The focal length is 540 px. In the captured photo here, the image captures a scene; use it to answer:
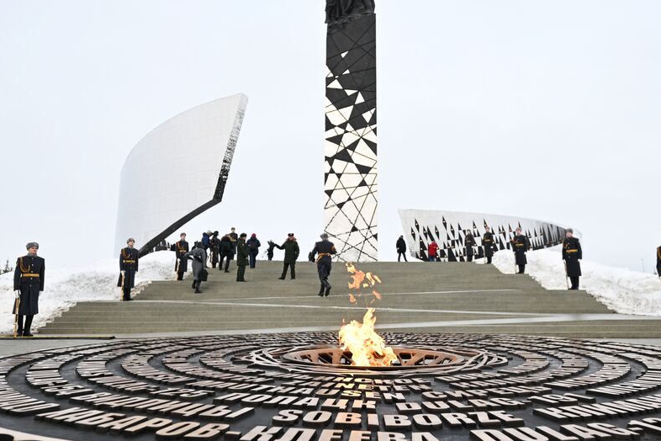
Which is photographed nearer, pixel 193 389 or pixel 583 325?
pixel 193 389

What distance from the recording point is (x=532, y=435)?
1767mm

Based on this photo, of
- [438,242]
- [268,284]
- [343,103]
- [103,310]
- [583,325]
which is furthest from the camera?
[438,242]

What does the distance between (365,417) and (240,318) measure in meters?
9.35

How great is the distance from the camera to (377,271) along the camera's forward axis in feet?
57.3

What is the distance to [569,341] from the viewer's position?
451 cm

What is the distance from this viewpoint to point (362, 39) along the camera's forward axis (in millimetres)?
27688

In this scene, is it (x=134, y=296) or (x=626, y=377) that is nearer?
(x=626, y=377)

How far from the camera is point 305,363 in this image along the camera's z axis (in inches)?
134

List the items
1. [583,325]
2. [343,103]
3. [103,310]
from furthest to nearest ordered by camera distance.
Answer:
[343,103] → [103,310] → [583,325]

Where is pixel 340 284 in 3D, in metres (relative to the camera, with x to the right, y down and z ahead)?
(0.30, 1.91, 15.83)

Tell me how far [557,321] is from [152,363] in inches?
357

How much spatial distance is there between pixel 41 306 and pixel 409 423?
492 inches

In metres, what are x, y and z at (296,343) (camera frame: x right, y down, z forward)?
(-0.27, 1.01, 4.35)

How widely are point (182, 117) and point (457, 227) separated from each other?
2391cm

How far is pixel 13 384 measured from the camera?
111 inches

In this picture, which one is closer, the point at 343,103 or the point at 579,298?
the point at 579,298

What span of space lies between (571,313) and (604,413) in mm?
10769

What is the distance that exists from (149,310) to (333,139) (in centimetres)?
1771

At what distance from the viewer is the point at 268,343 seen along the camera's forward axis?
14.3 ft

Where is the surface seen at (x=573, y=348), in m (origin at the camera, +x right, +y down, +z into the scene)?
(1.87, 0.99, 4.05)

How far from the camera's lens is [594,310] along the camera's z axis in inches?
483

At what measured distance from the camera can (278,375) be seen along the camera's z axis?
116 inches
